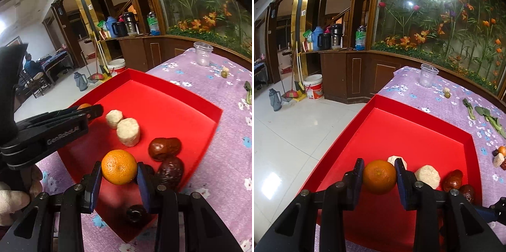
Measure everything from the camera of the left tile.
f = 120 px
So how far away from us is pixel (44,72) in this picture? Answer in a sentence.
Answer: The estimated depth of pixel (44,72) from the camera is 2.49 meters.
So how far away from us is the red tray at pixel (188,101) in this picture? Answer in a sentence.
Answer: The estimated depth of the red tray at pixel (188,101) from the camera is 0.21 meters.
So how far away from us is pixel (172,99) in this picture? Answer in a sentence.
Answer: The estimated depth of pixel (172,99) from the camera is 0.23 meters.
So how far away from us is the dark round fruit at pixel (136,213) in this picture? Answer in a sentence.
Answer: The estimated depth of the dark round fruit at pixel (136,213) from the camera is 0.10 meters.
So how far away from us is pixel (52,55) in this picture? Answer in a sentence.
Answer: The estimated depth of pixel (52,55) from the camera is 3.37 meters.
So how far away from us is pixel (44,74) in this picture? Answer in a sentence.
Answer: The estimated depth of pixel (44,74) from the camera is 2.53 meters.
How far would I have to move to get from the dark round fruit at pixel (136,213) to the red tray at pixel (188,101) in a straight line? Answer in a sentence.
Answer: A straight line from the dark round fruit at pixel (136,213) to the red tray at pixel (188,101) would be 0.21 meters long.
Distance from pixel (44,74) to pixel (172,99)? Answer in a sentence.
Answer: A straight line from pixel (172,99) to pixel (44,74) would be 3.57 meters long.
